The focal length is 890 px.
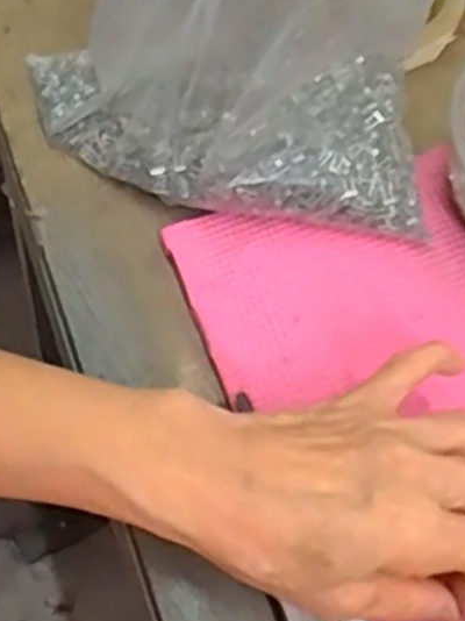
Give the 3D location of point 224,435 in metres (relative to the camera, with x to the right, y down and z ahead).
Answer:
(-0.003, 0.045, 0.335)

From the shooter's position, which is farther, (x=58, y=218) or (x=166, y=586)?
(x=58, y=218)

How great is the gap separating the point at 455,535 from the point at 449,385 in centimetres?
10.4

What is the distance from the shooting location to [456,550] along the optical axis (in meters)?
0.335

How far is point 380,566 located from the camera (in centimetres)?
32.9

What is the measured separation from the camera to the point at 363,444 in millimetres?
343

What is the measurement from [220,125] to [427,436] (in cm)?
16.9

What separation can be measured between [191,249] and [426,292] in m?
0.114

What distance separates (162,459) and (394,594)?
103 millimetres

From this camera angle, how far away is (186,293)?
1.394 feet

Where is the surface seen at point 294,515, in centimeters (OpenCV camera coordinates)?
(2.1, 7.0, 32.5)

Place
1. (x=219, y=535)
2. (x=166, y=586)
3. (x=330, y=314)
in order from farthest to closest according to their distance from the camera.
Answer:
(x=330, y=314), (x=166, y=586), (x=219, y=535)

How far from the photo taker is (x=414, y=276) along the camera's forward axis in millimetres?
441

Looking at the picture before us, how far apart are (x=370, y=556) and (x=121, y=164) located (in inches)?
8.60

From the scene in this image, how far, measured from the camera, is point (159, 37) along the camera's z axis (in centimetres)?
42.0

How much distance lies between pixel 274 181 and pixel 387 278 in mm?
73

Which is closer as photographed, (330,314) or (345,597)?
(345,597)

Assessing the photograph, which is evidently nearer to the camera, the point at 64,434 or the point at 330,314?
the point at 64,434

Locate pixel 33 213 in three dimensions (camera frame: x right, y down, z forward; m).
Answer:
(-0.100, -0.049, 0.440)

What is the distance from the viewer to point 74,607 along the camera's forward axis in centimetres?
103.8

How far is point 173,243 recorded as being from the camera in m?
0.431

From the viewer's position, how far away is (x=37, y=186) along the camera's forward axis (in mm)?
448

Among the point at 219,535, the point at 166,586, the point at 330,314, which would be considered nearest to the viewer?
the point at 219,535
